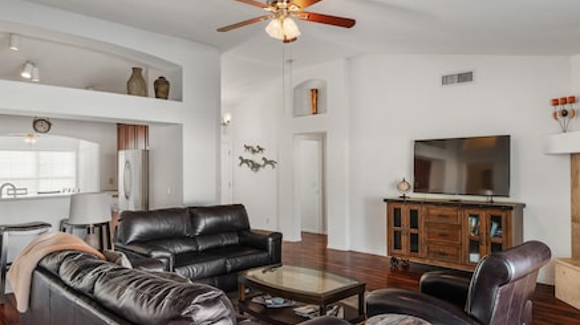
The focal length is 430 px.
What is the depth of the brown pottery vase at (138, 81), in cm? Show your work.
Endpoints: (137, 66), (137, 96)
Physical size ≈ 38.7 cm
Apparent size = 96 − 66 = 30 px
Depth = focal length × physical size ÷ apparent size = 430 × 38.7 ÷ 30 = 554.7 cm
